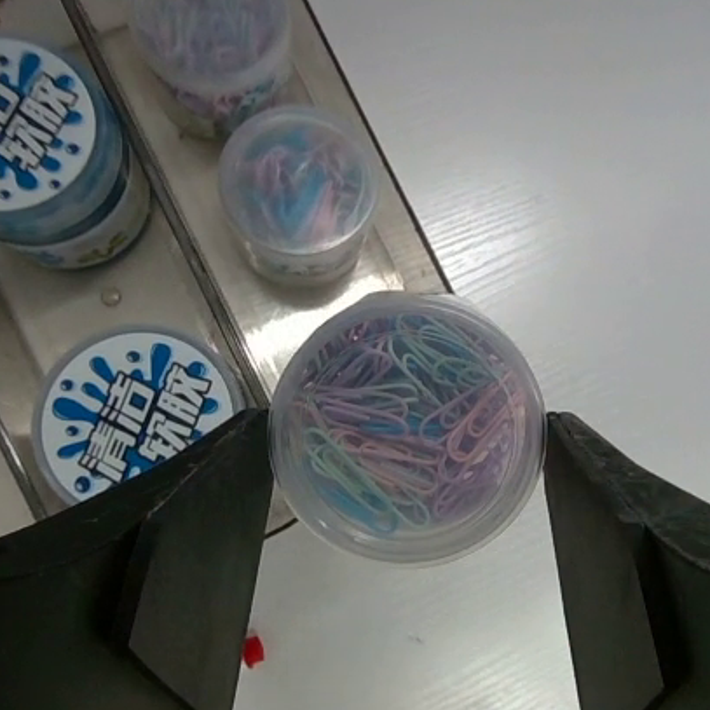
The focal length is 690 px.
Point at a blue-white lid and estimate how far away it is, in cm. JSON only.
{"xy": [138, 393], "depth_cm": 21.5}
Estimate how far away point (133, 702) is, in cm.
8.1
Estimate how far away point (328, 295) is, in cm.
30.0
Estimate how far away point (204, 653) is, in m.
0.105
